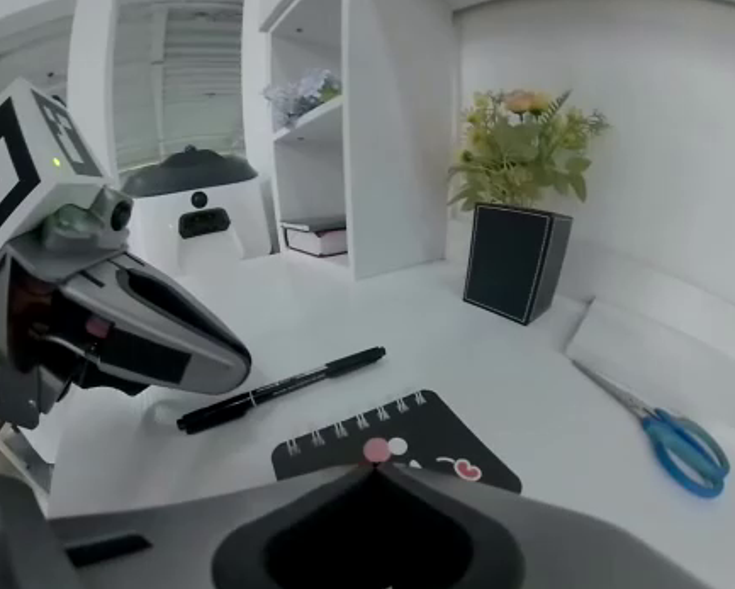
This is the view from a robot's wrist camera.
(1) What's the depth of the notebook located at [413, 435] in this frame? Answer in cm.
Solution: About 12.6 centimeters
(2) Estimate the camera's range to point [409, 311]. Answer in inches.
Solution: About 11.3 inches
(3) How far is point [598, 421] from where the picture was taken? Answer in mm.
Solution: About 123 millimeters
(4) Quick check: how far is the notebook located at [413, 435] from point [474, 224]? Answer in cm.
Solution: About 23.6 centimeters
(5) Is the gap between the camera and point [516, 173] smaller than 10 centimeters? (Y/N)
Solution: N
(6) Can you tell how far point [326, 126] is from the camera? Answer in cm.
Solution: About 41.7 centimeters
